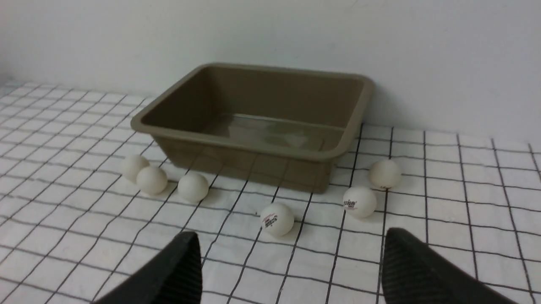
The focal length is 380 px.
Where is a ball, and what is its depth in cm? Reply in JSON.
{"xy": [277, 218], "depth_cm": 43.2}
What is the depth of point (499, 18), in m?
0.483
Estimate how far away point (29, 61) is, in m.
0.850
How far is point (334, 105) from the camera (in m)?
0.610
